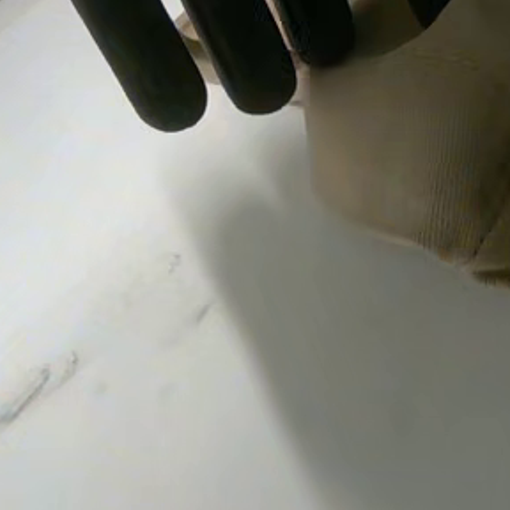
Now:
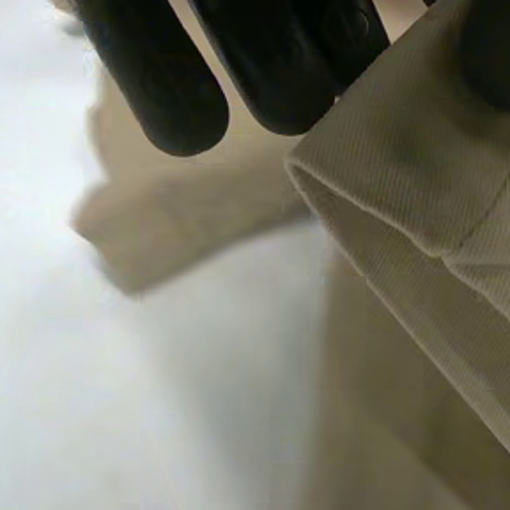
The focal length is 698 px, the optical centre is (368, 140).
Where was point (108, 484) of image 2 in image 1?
[170, 265]
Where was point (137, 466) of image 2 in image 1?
[203, 245]
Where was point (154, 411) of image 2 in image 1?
[231, 191]
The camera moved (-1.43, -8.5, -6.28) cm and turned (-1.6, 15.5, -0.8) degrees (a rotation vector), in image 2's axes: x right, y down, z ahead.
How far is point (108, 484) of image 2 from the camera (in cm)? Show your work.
In image 1: (170, 265)
Lens distortion: small
Without the rotation = (170, 265) rotated by (1.6, -15.5, 0.8) degrees = (-57, 255)
Shift in y = 255 - 484 = -229 px
Pixels from centre = 255 - 140 = 115 px
Depth = (focal length × move down - pixels from centre × move ahead) / shift = (698 × (-8.5) - 115 × (-6.28)) / (-229) = (-5933 - (-722.2)) / (-229) = -5210.8 / (-229) = 22.8 cm
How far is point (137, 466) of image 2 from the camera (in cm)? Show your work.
In image 1: (203, 245)
Lens distortion: small
Without the rotation = (203, 245) rotated by (1.6, -15.5, 0.8) degrees = (-16, 232)
Shift in y = 232 - 466 = -234 px
Pixels from centre = 232 - 140 = 92 px
Depth = (focal length × move down - pixels from centre × move ahead) / shift = (698 × (-8.5) - 92 × (-6.28)) / (-234) = (-5933 - (-577.76)) / (-234) = -5355.24 / (-234) = 22.9 cm
